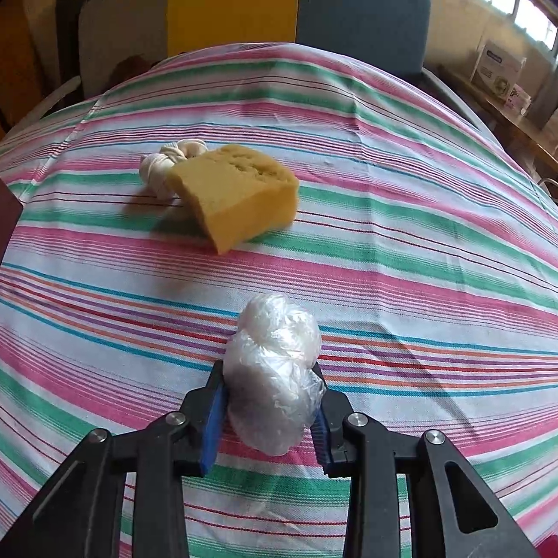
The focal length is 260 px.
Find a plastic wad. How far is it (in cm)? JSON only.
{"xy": [274, 374], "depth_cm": 9.1}
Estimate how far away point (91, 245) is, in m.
0.150
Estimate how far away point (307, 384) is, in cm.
9.2
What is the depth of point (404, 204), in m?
0.173
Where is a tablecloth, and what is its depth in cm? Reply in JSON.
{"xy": [439, 279], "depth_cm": 14.9}
